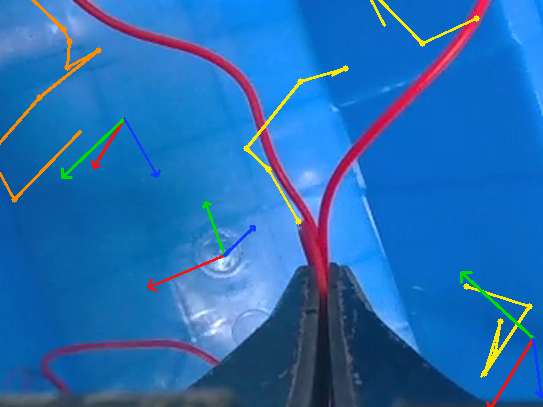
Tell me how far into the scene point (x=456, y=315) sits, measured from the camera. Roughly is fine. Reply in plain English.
Somewhere near 0.23 metres.
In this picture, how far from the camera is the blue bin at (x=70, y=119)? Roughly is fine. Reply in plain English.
Estimated at 0.22 metres.
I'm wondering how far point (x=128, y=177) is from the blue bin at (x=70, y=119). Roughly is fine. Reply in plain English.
About 0.03 metres, straight-line.
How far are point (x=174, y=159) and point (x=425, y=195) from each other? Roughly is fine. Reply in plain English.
approx 0.09 metres
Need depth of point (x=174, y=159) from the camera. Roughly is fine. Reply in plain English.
Approximately 0.24 metres.
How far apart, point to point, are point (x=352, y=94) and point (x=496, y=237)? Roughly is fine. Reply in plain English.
Around 0.08 metres, point to point.
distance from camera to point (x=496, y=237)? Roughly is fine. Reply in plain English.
Maybe 0.19 metres.
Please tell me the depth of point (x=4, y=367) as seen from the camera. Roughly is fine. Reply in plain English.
Maybe 0.13 metres.
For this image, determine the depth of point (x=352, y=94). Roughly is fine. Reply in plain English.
Maybe 0.24 metres.
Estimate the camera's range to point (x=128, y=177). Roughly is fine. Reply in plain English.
0.23 metres.
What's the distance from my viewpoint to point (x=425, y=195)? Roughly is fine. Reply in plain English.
0.22 metres, roughly.
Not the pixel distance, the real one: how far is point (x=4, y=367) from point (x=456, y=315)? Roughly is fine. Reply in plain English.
Estimated: 0.15 metres.
